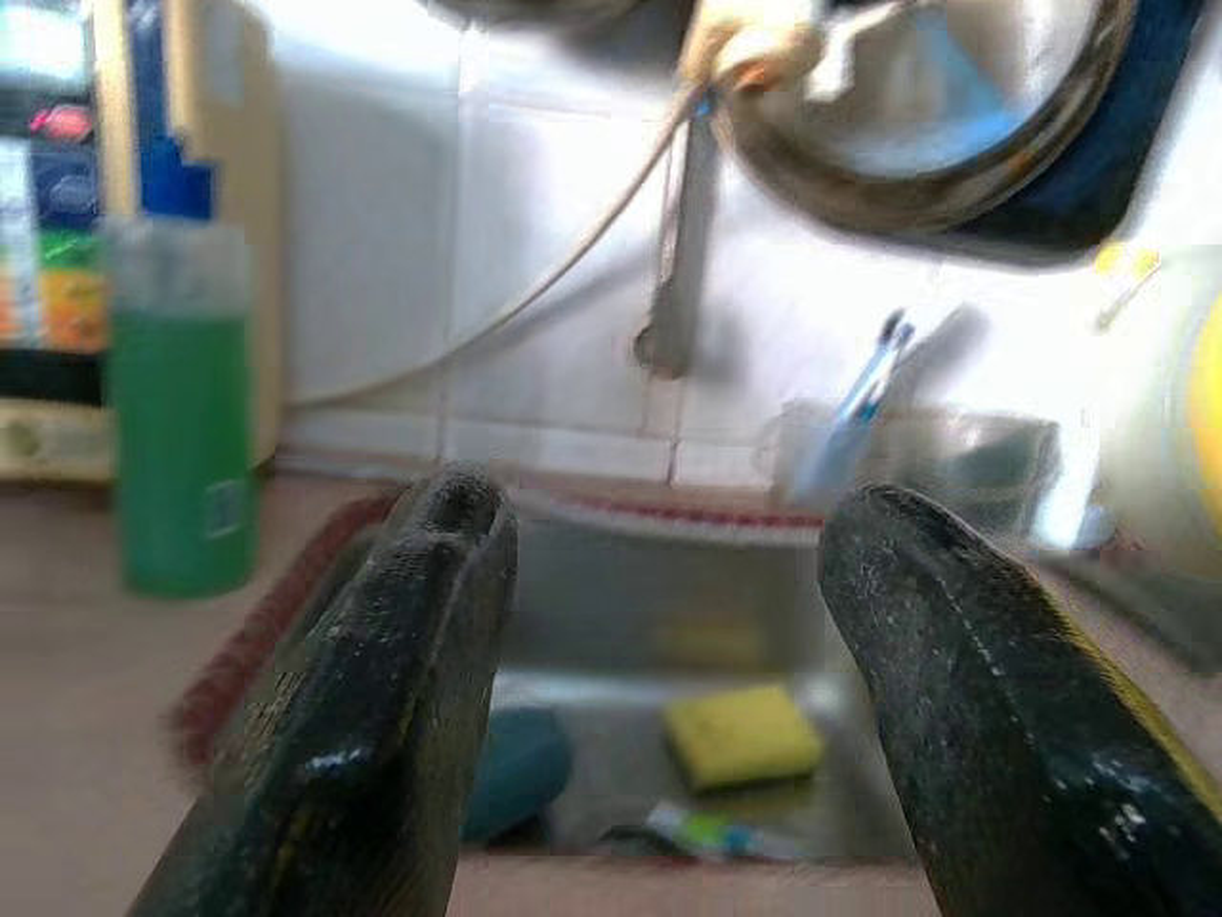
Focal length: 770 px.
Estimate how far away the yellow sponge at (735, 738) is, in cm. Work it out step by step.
Real span ≈ 10.0 cm
Edge pixels: (675, 749), (811, 726)
Span in the image = √((811 - 675)² + (749 - 726)²) = 138 px
Depth = focal length · real span / span in the image = 770 · 10.0 / 138 = 55.8 cm
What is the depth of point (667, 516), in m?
0.56
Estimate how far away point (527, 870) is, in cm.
23.0
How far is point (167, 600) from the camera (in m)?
0.35
